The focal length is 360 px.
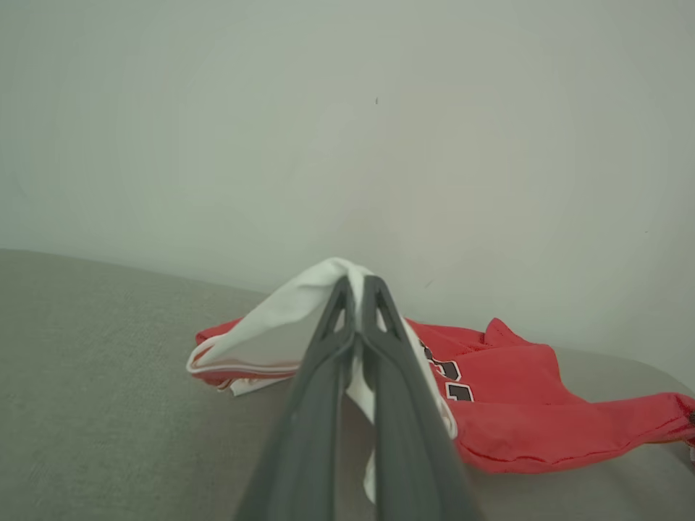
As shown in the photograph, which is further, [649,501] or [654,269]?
[654,269]

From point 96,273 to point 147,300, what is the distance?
0.237ft

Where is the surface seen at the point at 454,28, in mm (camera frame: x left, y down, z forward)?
(-131, -285, 419)

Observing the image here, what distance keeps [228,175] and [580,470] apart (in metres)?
0.489

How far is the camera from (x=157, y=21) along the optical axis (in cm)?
37.3

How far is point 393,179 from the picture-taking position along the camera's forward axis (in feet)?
1.610

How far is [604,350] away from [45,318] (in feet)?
2.956

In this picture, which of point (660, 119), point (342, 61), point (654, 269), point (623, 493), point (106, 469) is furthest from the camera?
point (654, 269)

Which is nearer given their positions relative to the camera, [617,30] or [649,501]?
[649,501]

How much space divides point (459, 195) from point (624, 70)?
0.952 ft

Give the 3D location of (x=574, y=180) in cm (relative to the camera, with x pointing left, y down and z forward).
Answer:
(-35.3, -12.4, 53.7)

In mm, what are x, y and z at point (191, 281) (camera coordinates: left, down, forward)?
(173, 23, 397)

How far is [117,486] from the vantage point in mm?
195

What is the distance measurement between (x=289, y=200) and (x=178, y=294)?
189 mm

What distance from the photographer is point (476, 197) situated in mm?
523

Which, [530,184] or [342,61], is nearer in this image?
[342,61]

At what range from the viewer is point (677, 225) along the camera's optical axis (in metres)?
0.610

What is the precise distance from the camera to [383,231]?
1.720ft

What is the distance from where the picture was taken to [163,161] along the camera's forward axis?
0.437 metres

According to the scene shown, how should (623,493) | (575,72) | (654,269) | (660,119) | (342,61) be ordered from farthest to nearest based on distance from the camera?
(654,269)
(660,119)
(575,72)
(342,61)
(623,493)

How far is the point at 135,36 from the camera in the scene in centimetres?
37.6

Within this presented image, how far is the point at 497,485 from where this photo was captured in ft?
0.880

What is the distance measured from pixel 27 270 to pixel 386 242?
0.420 meters
